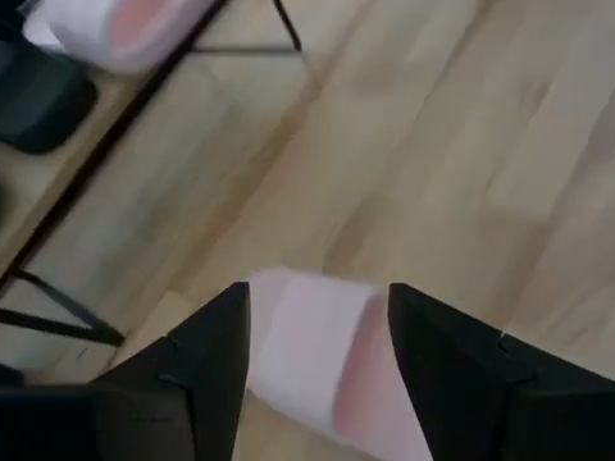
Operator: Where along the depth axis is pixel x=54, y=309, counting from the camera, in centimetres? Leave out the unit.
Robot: 45.2
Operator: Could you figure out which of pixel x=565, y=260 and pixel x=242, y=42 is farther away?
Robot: pixel x=242, y=42
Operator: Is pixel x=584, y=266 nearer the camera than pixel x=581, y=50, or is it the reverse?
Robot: pixel x=584, y=266
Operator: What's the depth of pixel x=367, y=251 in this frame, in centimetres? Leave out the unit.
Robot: 34.7
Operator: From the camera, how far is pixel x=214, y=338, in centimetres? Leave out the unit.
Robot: 7.2
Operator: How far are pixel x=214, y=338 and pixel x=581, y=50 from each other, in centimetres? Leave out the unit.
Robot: 42.0
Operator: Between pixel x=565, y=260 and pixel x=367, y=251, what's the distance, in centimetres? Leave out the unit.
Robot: 13.8
